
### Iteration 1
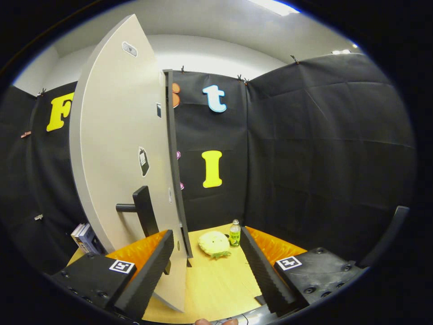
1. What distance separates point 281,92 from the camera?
0.810 m
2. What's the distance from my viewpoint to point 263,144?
1.016 m
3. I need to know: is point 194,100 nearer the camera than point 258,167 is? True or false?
true
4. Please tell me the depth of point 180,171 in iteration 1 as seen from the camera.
0.907 m

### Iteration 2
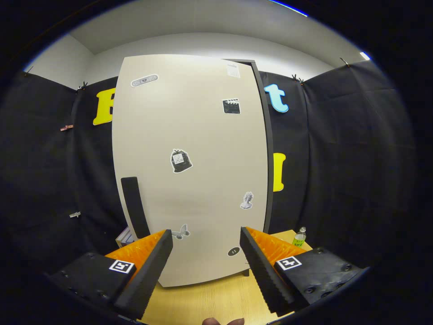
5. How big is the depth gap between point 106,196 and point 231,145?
0.361 m
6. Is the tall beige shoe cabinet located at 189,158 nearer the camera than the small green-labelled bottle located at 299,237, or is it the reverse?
the tall beige shoe cabinet
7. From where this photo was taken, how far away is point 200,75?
0.272 m

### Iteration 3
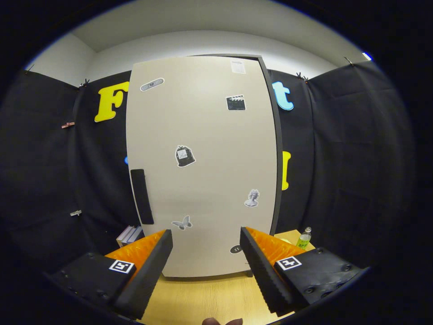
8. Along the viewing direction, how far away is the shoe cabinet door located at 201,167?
0.294 m
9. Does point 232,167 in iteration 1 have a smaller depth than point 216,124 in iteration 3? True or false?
false
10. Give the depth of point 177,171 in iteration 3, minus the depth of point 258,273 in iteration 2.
0.210 m
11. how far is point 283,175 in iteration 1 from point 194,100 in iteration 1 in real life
0.808 m
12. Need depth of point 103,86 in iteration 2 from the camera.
0.613 m
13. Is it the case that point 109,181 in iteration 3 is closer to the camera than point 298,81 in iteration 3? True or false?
true
